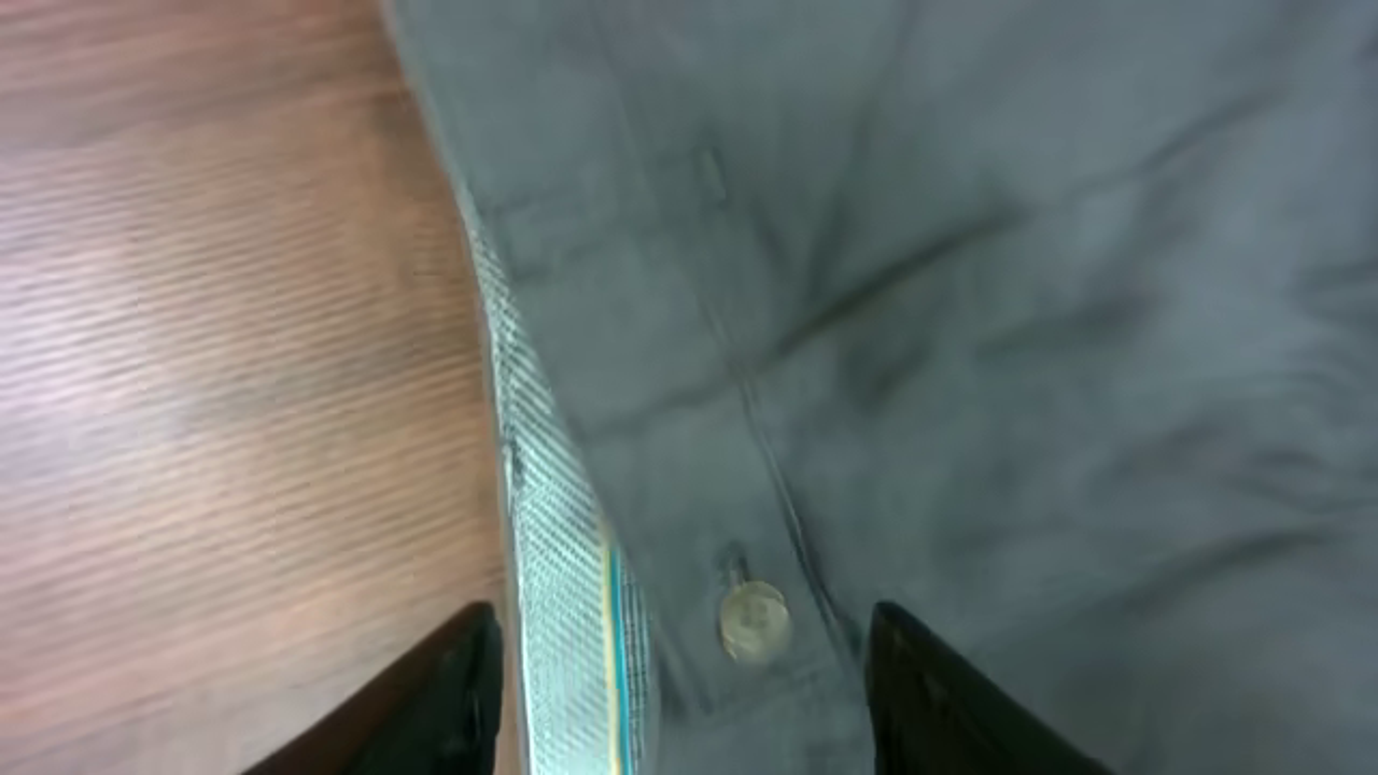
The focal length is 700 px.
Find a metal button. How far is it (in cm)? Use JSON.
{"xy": [752, 625], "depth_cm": 16.2}
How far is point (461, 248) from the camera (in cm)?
13.8
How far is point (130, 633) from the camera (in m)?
0.129
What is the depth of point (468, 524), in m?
0.144
